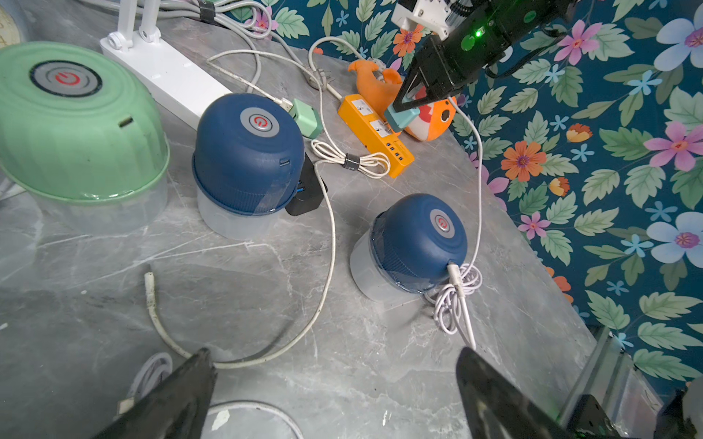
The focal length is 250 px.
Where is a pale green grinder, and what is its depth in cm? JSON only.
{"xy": [76, 124], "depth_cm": 13.4}
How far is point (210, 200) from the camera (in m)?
0.203
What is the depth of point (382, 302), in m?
0.296
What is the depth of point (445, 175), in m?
0.523
